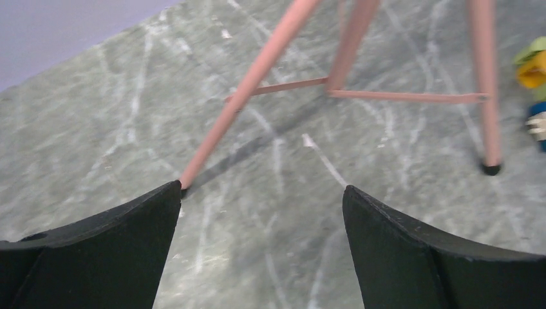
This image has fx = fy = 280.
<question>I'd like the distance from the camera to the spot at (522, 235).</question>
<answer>That's 32.0 centimetres.</answer>
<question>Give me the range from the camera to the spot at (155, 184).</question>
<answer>Approximately 33.2 centimetres.</answer>
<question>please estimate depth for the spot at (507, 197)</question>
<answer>Roughly 33.2 centimetres.</answer>
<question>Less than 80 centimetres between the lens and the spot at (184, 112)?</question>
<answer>yes</answer>
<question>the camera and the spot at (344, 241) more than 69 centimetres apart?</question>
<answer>no</answer>
